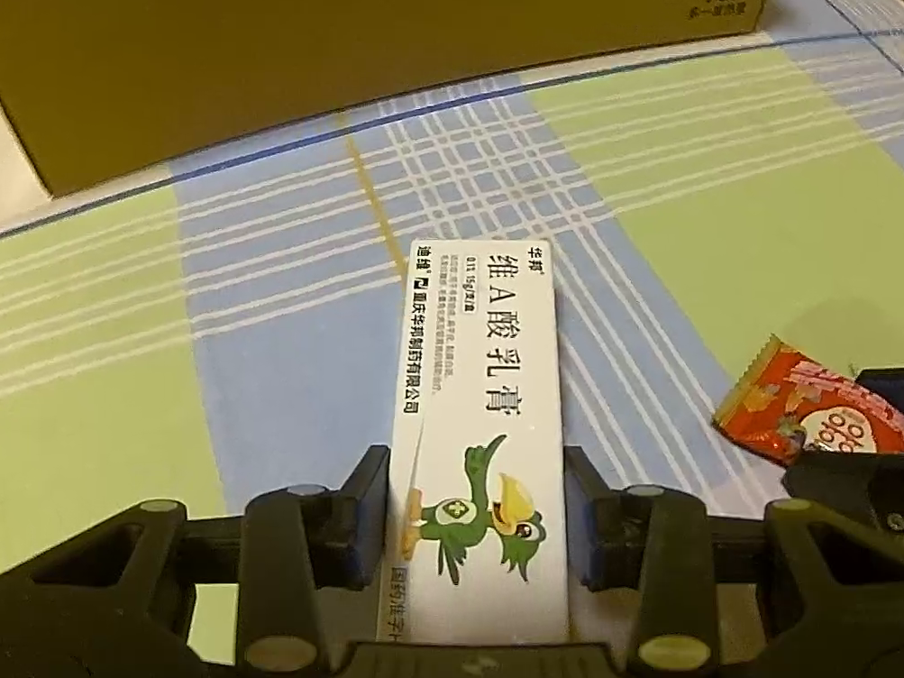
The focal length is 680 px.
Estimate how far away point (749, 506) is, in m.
0.17
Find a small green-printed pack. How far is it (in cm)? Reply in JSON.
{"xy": [473, 570], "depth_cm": 12.8}
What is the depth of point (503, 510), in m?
0.14
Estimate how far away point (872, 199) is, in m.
0.25
